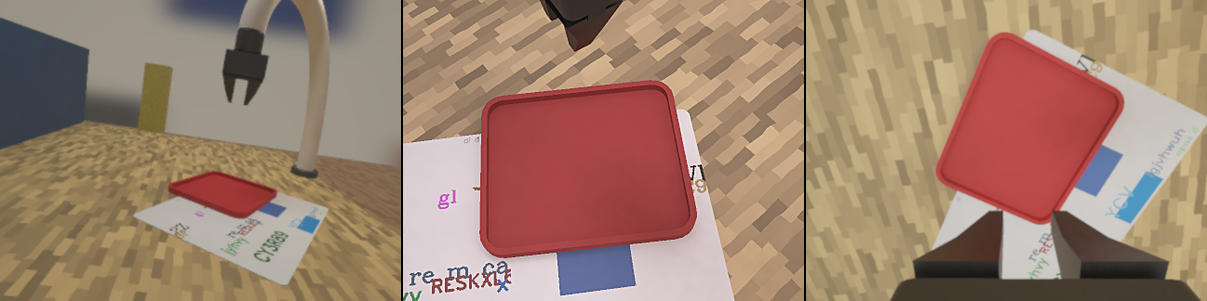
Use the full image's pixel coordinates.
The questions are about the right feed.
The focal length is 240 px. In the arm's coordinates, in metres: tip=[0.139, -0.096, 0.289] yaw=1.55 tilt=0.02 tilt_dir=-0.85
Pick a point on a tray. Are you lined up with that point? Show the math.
Tray: pixel (1026, 129)
Where the gripper would land: (1019, 132)
Offset right in the image ≈ 0.011 m
Offset up in the image ≈ 0.005 m
Image right, in the arm's axes = (cos(yaw), sin(yaw)) = (cos(1.55), sin(1.55)) = (0.021, 1.000)
Image up, in the arm's axes = (-sin(yaw), cos(yaw)) = (-1.000, 0.021)
Move = offset right × image right + offset up × image up = 0.011 × (0.021, 1.000) + 0.005 × (-1.000, 0.021) = (-0.005, 0.011) m
New position = tip + move = (0.139, -0.096) + (-0.005, 0.011) = (0.134, -0.085) m
Length of the move = √((-0.005)² + 0.011²) = 0.012 m
Lined up (within 0.02 m)? 0.012 < 0.02, so yes
